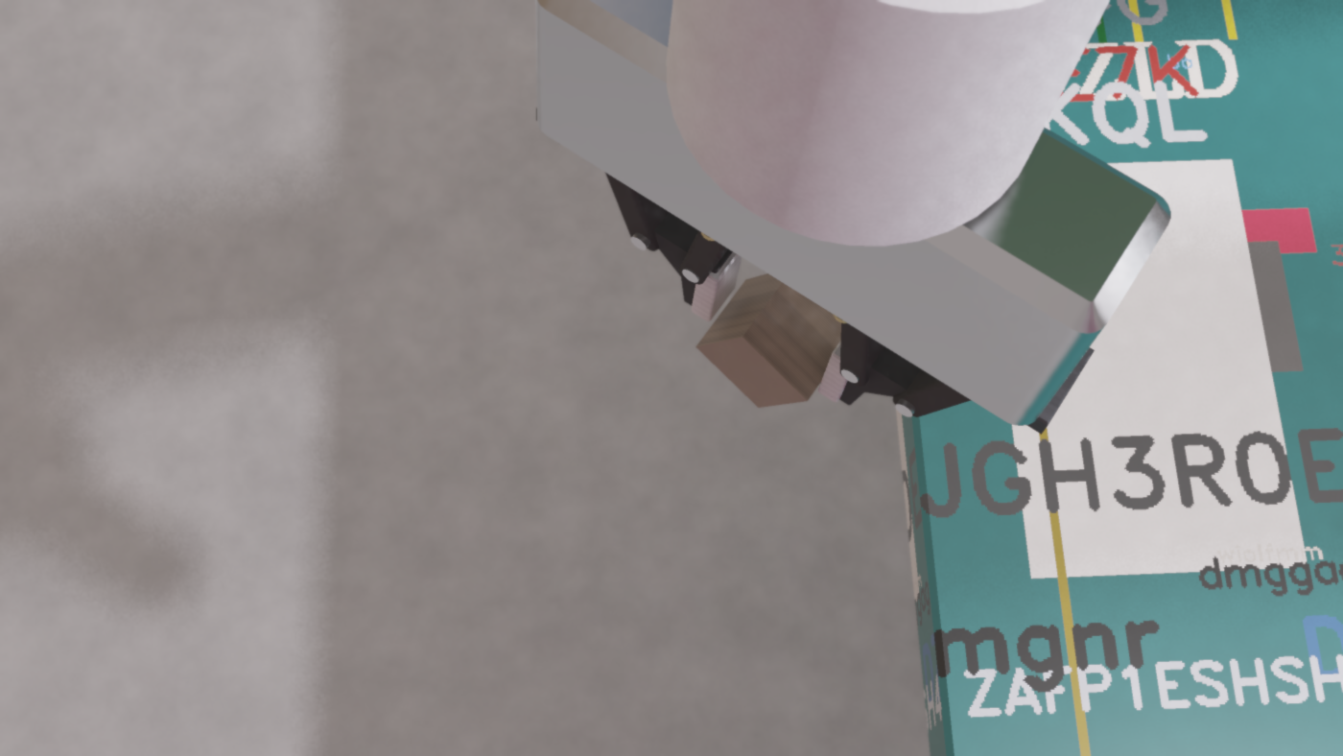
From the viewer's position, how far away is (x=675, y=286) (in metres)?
1.430

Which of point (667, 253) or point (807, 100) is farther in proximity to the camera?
point (667, 253)

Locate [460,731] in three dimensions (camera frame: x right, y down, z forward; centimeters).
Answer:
(-16.8, 28.1, 129.1)

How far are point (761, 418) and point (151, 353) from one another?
1.737 ft

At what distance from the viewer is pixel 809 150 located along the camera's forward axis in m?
0.264

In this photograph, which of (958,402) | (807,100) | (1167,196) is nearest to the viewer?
(807,100)

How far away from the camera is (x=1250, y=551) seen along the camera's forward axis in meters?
0.481

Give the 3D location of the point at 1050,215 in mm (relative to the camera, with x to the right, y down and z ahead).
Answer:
(69, -30, 297)

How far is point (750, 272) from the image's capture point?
4.709 ft

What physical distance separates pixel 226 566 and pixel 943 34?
119.5cm

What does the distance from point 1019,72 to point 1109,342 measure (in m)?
0.275

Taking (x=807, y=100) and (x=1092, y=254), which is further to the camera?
(x=1092, y=254)

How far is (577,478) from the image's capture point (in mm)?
1366

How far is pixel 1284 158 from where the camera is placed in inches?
20.78

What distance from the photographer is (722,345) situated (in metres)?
0.401

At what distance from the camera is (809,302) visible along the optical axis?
40.0 cm

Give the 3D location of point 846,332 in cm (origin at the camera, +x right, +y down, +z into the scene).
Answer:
(3.9, -1.0, 36.6)

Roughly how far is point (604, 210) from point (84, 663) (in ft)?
1.904

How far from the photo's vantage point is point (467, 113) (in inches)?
58.58

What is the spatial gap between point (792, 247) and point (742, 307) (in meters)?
0.077

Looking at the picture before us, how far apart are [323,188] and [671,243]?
44.22 inches

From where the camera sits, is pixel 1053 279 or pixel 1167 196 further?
pixel 1167 196

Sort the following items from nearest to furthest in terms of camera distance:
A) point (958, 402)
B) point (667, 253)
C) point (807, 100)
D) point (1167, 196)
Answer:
1. point (807, 100)
2. point (958, 402)
3. point (667, 253)
4. point (1167, 196)
